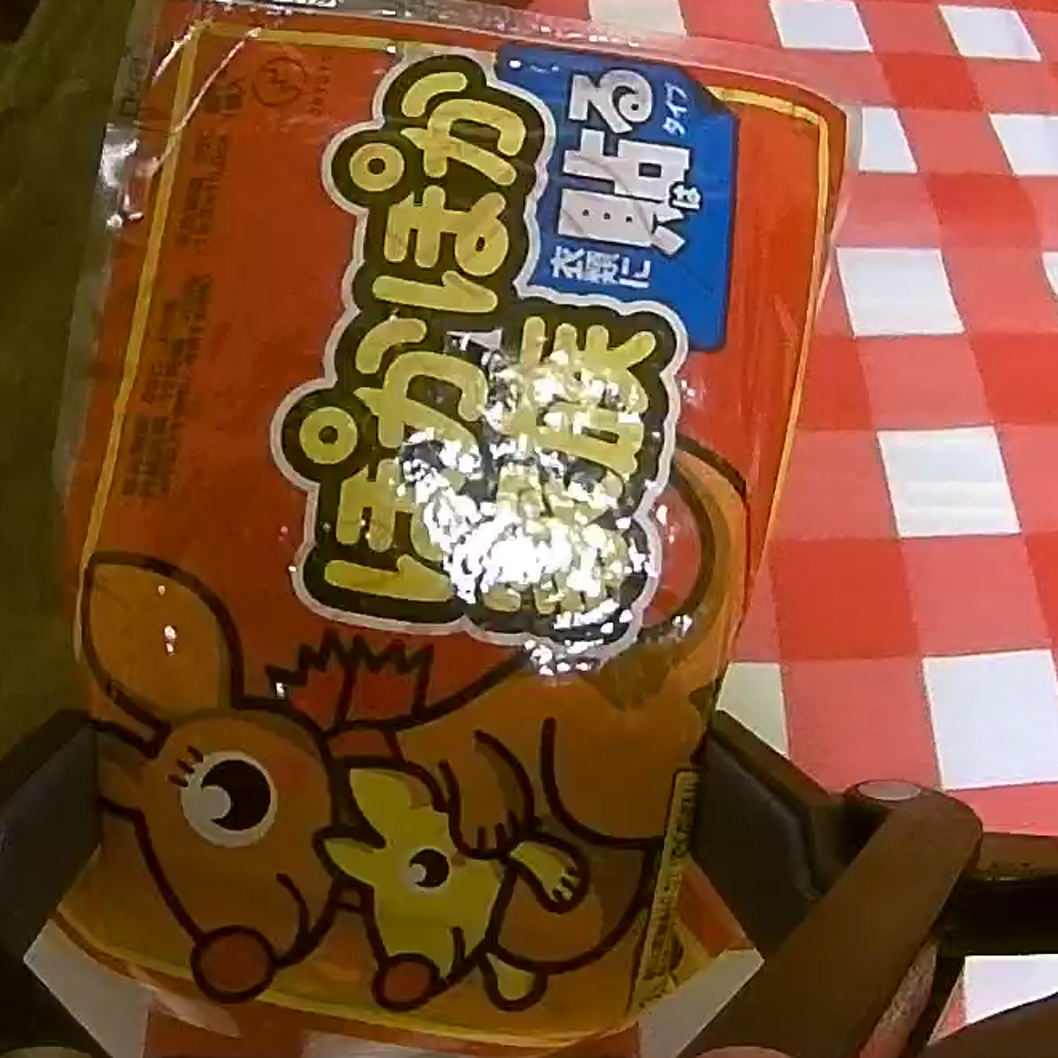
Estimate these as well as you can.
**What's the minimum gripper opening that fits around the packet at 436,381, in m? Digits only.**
0.08

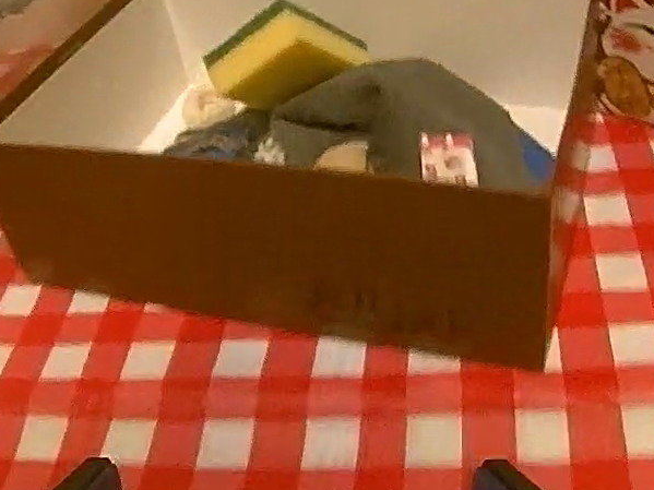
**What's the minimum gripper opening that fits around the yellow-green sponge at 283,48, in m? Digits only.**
0.09

